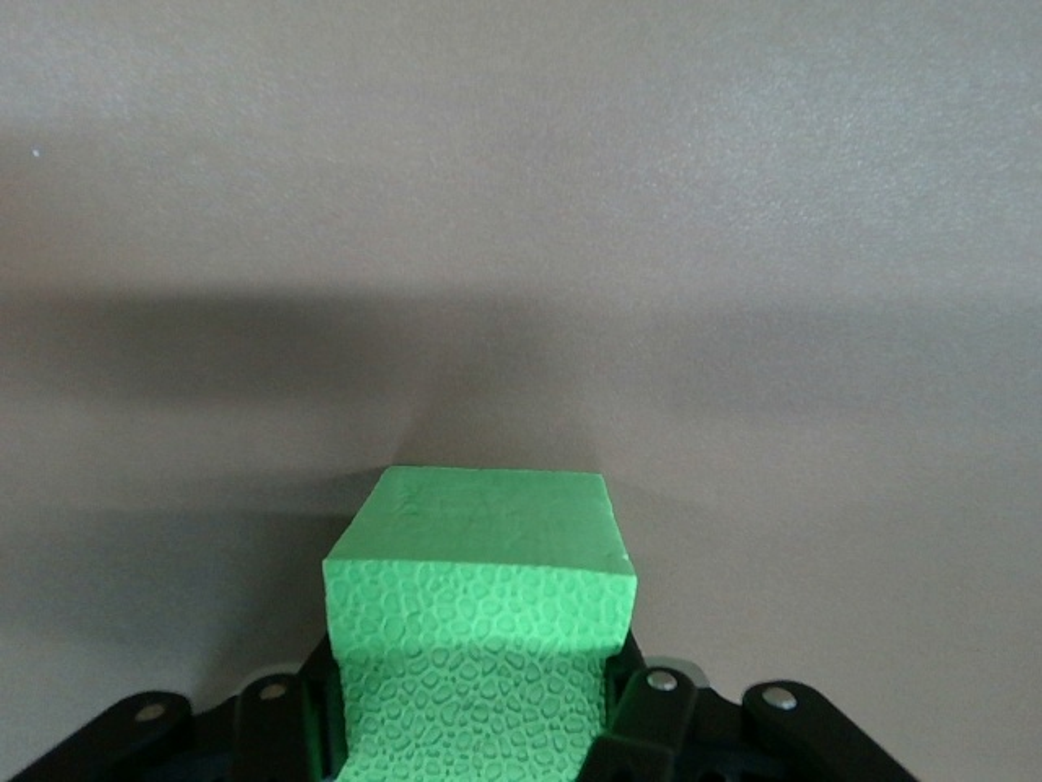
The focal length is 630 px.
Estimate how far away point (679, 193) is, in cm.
15.7
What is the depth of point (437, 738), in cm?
12.3
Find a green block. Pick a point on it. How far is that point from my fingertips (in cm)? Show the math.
Where the fingertips would meet: pixel (483, 623), depth ~ 16.4 cm
Green block: pixel (482, 585), depth ~ 11.8 cm
Forward = object depth - fingertip depth = 11.8 - 16.4 = -4.6 cm
Right of the fingertips ~ 0.3 cm
Down from the fingertips ~ -2.4 cm
Distance = sqrt(forward**2 + right**2 + down**2) = sqrt((-4.6)**2 + 0.3**2 + (-2.4)**2) = 5.2 cm
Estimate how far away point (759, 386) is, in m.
0.167
